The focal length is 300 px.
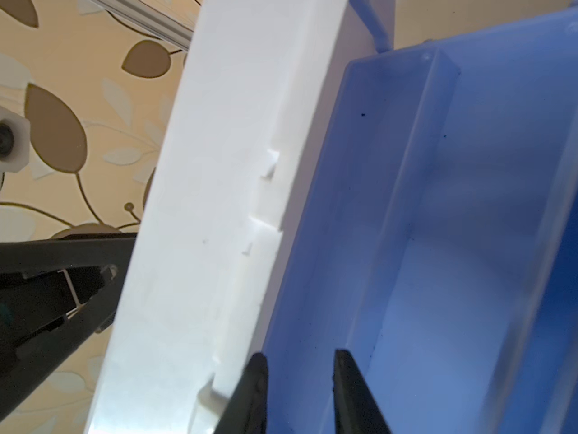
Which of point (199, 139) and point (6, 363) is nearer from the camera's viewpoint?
point (199, 139)

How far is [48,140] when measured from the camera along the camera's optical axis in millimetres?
553

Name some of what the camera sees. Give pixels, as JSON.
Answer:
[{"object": "stepped trays", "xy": [465, 212]}]

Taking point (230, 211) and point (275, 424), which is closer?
point (230, 211)

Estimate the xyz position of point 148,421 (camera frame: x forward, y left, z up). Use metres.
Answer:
(0.098, 0.043, -0.058)

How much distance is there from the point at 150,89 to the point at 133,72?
0.042 meters

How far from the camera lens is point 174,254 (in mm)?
93

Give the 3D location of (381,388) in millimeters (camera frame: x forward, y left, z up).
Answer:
(157, -47, -80)

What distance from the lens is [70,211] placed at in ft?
1.920

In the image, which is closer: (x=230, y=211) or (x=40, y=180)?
(x=230, y=211)

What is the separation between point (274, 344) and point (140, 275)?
0.112 meters

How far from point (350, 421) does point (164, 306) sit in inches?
2.34

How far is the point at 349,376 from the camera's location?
0.082 meters

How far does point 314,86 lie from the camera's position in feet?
0.262

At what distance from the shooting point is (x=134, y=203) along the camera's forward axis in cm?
64.5

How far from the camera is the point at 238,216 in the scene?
0.088 m

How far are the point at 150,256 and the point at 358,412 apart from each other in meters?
0.070

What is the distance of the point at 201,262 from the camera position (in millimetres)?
91
